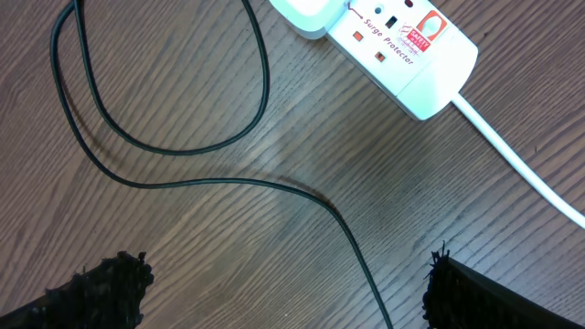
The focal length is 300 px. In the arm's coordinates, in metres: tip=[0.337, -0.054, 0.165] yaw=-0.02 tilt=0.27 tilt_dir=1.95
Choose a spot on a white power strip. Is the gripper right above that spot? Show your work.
White power strip: pixel (388, 46)
Going straight down, the gripper lands at: (312, 167)
Gap right in the image ≈ 0.055 m
Gap up in the image ≈ 0.097 m
Image right, in the arm's axes = (cos(yaw), sin(yaw)) = (cos(-0.02), sin(-0.02)) = (1.000, -0.020)
Image up, in the arm's axes = (-sin(yaw), cos(yaw)) = (0.020, 1.000)
Move = gap right · image right + gap up · image up = 0.055 · (1.000, -0.020) + 0.097 · (0.020, 1.000) = (0.057, 0.096) m
Goal = tip + move = (0.337, -0.054) + (0.057, 0.096) = (0.394, 0.042) m
Distance to move = √(0.057² + 0.096²) = 0.112 m
Lined up (within 0.02 m)? 0.112 ≥ 0.02, so no
